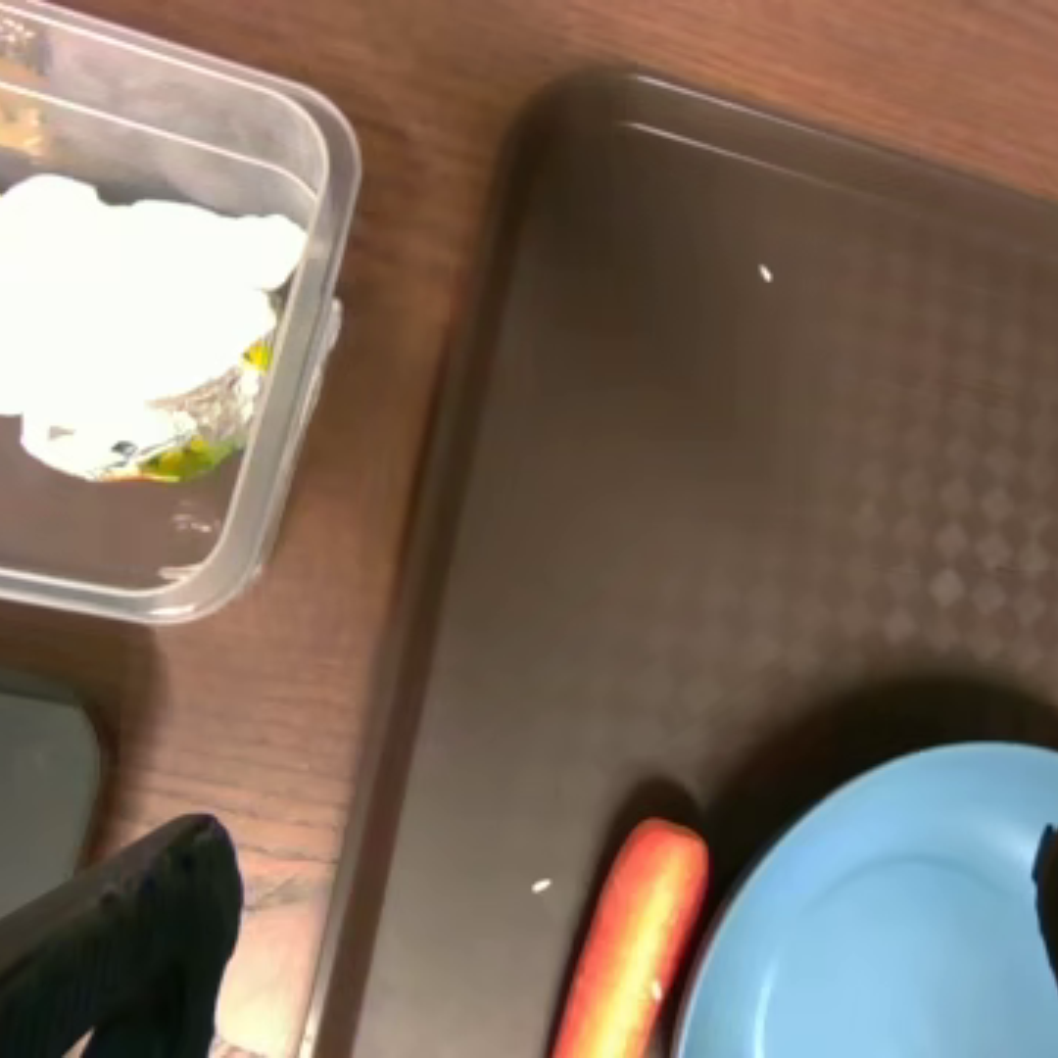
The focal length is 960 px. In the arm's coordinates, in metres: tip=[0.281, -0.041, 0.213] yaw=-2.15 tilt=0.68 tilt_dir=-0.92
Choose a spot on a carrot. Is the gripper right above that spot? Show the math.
Carrot: pixel (648, 897)
Where the gripper would land: (458, 755)
Error right in the picture ≈ 0.056 m
Error up in the picture ≈ -0.040 m
Picture right, in the arm's axes = (cos(yaw), sin(yaw)) = (cos(-2.15), sin(-2.15)) = (-0.547, -0.837)
Picture up, in the arm's axes = (-sin(yaw), cos(yaw)) = (0.837, -0.547)
Move = error right × picture right + error up × picture up = 0.056 × (-0.547, -0.837) + (-0.040) × (0.837, -0.547) = (-0.064, -0.025) m
Target = tip + move = (0.281, -0.041) + (-0.064, -0.025) = (0.217, -0.066) m
Distance to move = √((-0.064)² + (-0.025)²) = 0.069 m
Lined up (within 0.02 m)? 0.069 ≥ 0.02, so no
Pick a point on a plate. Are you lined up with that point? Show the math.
Plate: pixel (877, 956)
Where the gripper would land: (458, 755)
Error right in the picture ≈ 0.144 m
Error up in the picture ≈ -0.066 m
Picture right, in the arm's axes = (cos(yaw), sin(yaw)) = (cos(-2.15), sin(-2.15)) = (-0.547, -0.837)
Picture up, in the arm's axes = (-sin(yaw), cos(yaw)) = (0.837, -0.547)
Move = error right × picture right + error up × picture up = 0.144 × (-0.547, -0.837) + (-0.066) × (0.837, -0.547) = (-0.134, -0.084) m
Target = tip + move = (0.281, -0.041) + (-0.134, -0.084) = (0.147, -0.125) m
Distance to move = √((-0.134)² + (-0.084)²) = 0.158 m
Lined up (within 0.02 m)? 0.158 ≥ 0.02, so no
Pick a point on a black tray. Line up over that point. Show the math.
Black tray: pixel (765, 574)
Where the gripper would land: (458, 755)
Error right in the picture ≈ 0.103 m
Error up in the picture ≈ 0.063 m
Picture right, in the arm's axes = (cos(yaw), sin(yaw)) = (cos(-2.15), sin(-2.15)) = (-0.547, -0.837)
Picture up, in the arm's axes = (-sin(yaw), cos(yaw)) = (0.837, -0.547)
Move = error right × picture right + error up × picture up = 0.103 × (-0.547, -0.837) + 0.063 × (0.837, -0.547) = (-0.004, -0.121) m
Target = tip + move = (0.281, -0.041) + (-0.004, -0.121) = (0.277, -0.162) m
Distance to move = √((-0.004)² + (-0.121)²) = 0.121 m
Lined up before the move (within 0.02 m)? 0.121 ≥ 0.02, so no
